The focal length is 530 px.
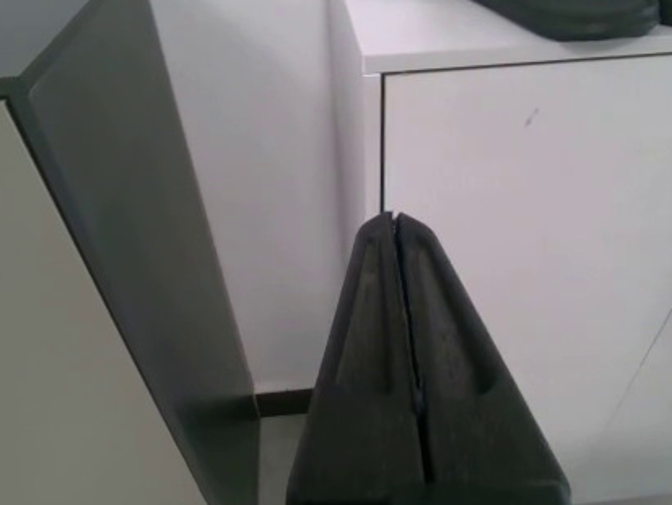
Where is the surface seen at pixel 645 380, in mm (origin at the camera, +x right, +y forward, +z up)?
(228, 381, -94)

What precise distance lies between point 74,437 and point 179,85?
0.277 meters

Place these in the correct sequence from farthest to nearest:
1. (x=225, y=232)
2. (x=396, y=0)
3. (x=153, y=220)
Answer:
(x=225, y=232) → (x=153, y=220) → (x=396, y=0)

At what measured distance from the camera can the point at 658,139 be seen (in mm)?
237

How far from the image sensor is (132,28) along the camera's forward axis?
351mm

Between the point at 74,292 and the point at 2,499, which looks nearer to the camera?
the point at 74,292

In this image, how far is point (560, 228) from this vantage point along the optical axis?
0.887 ft

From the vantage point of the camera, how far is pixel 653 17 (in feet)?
0.645

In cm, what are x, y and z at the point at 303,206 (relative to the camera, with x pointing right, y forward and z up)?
(-3.1, 52.6, 4.6)

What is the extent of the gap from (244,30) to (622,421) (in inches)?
16.94

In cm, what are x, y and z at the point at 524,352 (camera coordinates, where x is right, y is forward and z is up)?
(12.4, 34.4, -6.5)

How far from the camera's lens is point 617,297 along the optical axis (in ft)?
1.023

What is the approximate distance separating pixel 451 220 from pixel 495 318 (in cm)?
9.4

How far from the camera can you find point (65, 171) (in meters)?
0.241

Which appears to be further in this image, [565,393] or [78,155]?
[565,393]

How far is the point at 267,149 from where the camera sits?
479mm

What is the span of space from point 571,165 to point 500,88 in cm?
5.8

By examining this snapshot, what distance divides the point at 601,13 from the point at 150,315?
291 mm

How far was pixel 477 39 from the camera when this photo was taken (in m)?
0.209

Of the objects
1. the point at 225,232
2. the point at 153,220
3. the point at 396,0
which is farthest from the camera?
the point at 225,232

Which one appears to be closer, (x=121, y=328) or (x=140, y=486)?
(x=121, y=328)

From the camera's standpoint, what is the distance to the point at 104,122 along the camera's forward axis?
11.44 inches

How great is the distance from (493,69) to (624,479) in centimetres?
47.0
